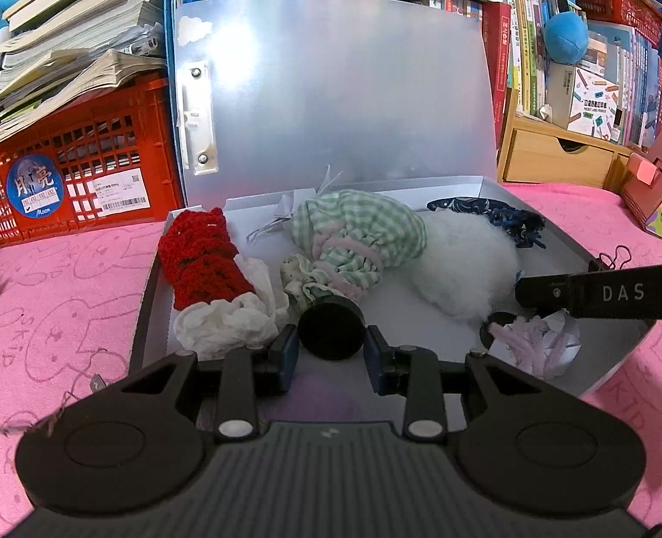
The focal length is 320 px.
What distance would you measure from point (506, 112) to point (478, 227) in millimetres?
222

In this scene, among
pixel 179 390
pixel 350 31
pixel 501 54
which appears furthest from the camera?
pixel 501 54

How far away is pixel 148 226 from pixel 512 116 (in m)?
0.420

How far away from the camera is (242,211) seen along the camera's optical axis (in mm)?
250

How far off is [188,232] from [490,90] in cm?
33.1

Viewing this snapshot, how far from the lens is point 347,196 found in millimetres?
200

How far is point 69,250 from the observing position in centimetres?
24.5

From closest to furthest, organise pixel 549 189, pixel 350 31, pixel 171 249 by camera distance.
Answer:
pixel 171 249 → pixel 350 31 → pixel 549 189

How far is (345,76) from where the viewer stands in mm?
251

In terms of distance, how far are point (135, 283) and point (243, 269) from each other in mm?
111

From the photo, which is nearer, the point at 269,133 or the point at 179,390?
the point at 179,390

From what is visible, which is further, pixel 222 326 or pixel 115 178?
pixel 115 178

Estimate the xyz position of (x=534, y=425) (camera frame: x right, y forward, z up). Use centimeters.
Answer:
(4.4, 5.4, -3.4)

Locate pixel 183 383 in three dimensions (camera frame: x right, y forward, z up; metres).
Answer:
(-0.039, 0.074, -0.030)

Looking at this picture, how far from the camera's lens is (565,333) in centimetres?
14.5

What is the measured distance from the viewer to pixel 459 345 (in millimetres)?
170

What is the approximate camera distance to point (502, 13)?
0.228 metres

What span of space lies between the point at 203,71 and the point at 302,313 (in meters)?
0.213

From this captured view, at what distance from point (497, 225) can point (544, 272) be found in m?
0.066

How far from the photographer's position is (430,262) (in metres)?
0.184

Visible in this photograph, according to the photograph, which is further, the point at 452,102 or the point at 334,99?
the point at 452,102

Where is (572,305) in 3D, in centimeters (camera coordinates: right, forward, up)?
(11.0, 11.5, -1.8)

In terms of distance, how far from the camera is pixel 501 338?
0.520 feet
